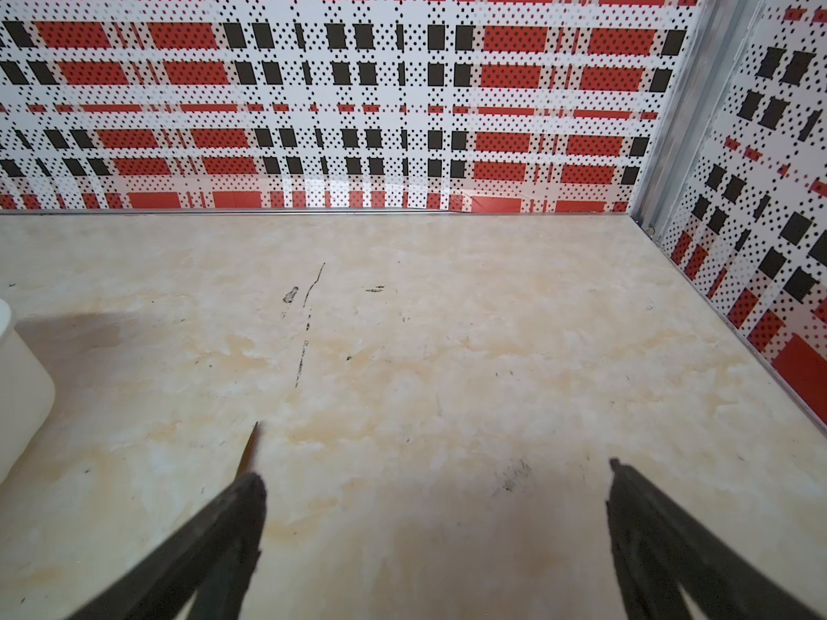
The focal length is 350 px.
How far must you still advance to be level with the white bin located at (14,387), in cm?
~9.2 centimetres
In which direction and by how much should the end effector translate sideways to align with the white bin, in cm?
left 22.6 centimetres
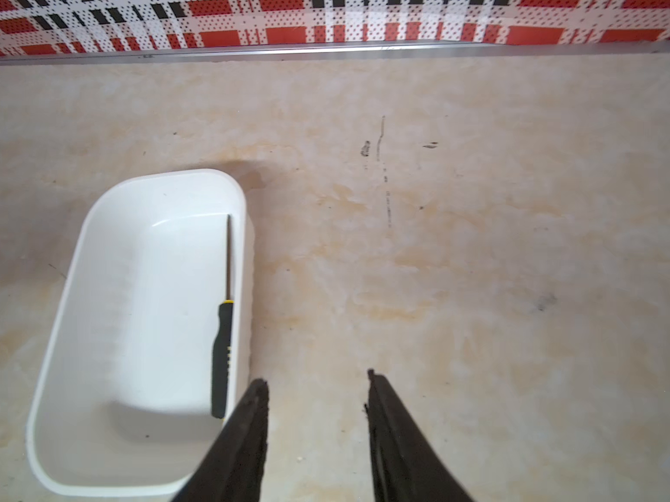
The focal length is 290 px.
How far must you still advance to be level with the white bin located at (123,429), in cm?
~10.5 centimetres
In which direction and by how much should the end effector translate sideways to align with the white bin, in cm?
left 17.5 centimetres
